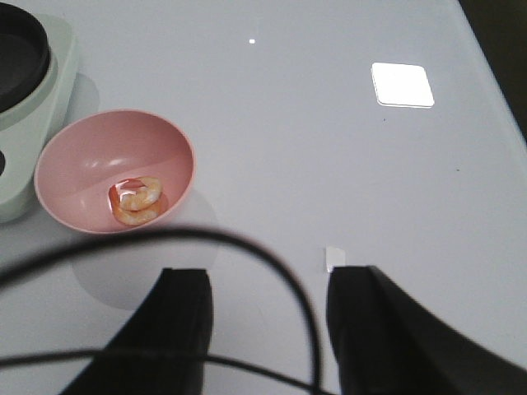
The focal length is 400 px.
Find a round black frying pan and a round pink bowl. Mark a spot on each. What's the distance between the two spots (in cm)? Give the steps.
Round black frying pan: at (25, 49), depth ≈ 42.7 cm
Round pink bowl: at (109, 147), depth ≈ 40.4 cm
Difference in the image plane ≈ 14.2 cm
Depth difference = 42.7 - 40.4 = 2.3 cm
Straight-line distance = sqrt(difference in the image plane^2 + depth difference^2) = sqrt(14.2^2 + 2.3^2) = 14.4 cm
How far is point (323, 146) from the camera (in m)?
0.468
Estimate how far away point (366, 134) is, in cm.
48.4
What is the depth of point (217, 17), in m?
0.583
